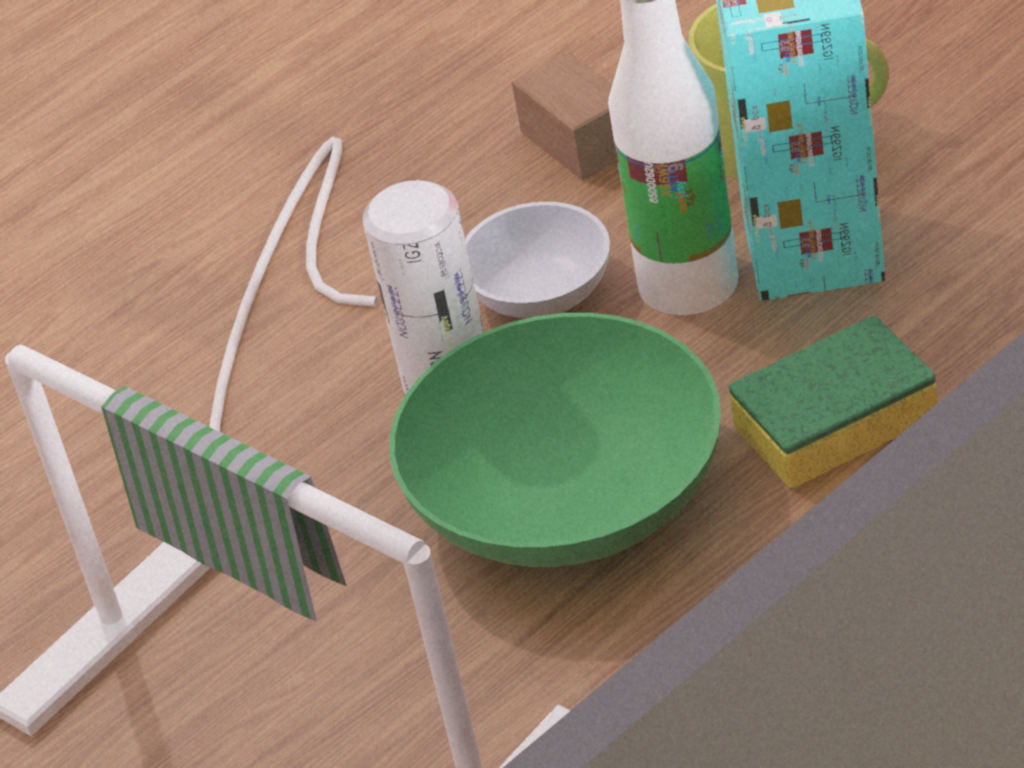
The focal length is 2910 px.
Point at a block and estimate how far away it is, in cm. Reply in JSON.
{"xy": [568, 114], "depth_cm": 179.3}
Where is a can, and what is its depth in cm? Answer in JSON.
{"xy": [421, 273], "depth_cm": 160.2}
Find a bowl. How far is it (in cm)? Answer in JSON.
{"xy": [537, 258], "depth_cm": 175.6}
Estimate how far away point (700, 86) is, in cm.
161.6
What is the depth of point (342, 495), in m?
1.638
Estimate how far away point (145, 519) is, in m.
1.445
